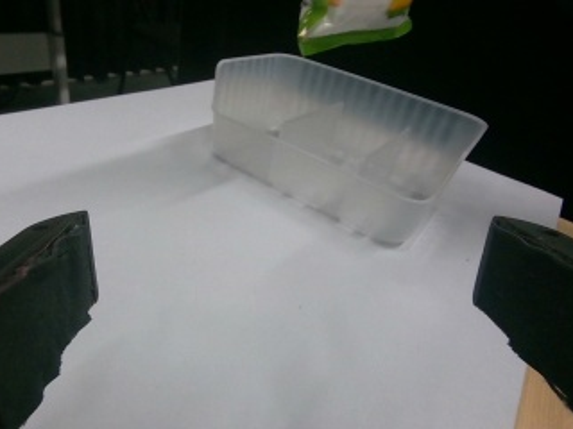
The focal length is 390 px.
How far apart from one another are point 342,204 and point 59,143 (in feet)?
0.905

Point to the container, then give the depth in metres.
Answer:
(344,152), 0.463 metres

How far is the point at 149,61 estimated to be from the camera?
2.543 metres

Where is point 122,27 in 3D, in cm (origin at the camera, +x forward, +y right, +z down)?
(228.1, -100.2, -114.6)

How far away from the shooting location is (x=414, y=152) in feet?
1.378

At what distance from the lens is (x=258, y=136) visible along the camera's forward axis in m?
0.355

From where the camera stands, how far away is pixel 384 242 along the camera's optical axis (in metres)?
0.342

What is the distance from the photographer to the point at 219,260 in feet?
0.906

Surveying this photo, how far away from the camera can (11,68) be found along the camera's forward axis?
4.898 feet

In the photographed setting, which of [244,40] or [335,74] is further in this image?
[244,40]

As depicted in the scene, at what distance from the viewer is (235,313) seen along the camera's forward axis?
0.786 feet

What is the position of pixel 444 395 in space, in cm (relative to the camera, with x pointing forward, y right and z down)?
(22.7, 8.8, 10.2)

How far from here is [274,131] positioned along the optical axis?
490 millimetres

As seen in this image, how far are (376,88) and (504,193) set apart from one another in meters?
0.205

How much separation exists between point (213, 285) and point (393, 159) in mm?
245

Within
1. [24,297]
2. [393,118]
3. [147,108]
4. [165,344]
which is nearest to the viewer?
[24,297]

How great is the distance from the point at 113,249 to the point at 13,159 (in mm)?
152

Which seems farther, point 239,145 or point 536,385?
point 239,145
